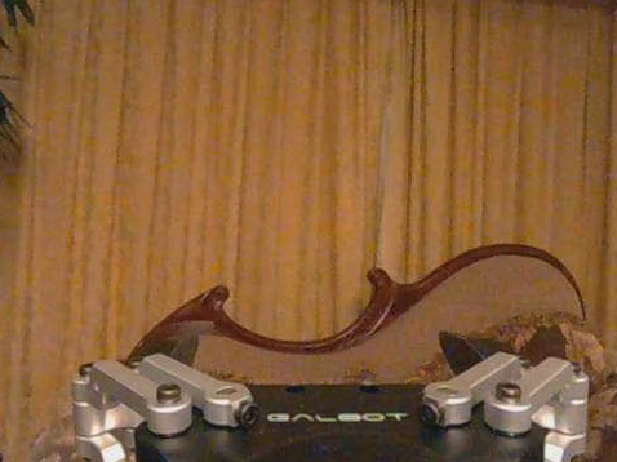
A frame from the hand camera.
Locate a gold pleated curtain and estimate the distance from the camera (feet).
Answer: (269, 140), 7 ft
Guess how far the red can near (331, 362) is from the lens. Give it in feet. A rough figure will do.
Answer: This photo doesn't show any red can.
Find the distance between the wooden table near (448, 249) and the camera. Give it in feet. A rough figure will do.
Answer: The camera can't see the wooden table from here.
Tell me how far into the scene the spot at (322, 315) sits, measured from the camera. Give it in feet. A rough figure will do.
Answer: 8 ft.
